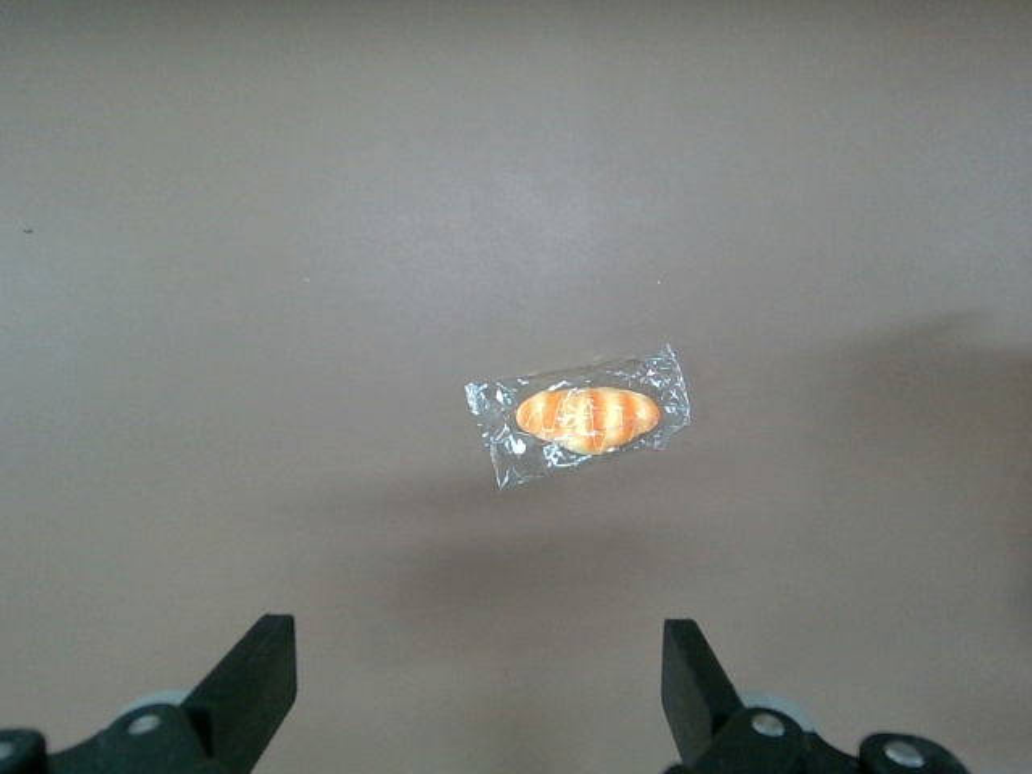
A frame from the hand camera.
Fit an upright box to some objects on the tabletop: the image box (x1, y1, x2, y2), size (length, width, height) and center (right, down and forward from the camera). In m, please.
plastic wrapped bread: [466, 345, 690, 489]; [0.203, 0.099, 0.020]; [0.064, 0.028, 0.593] m

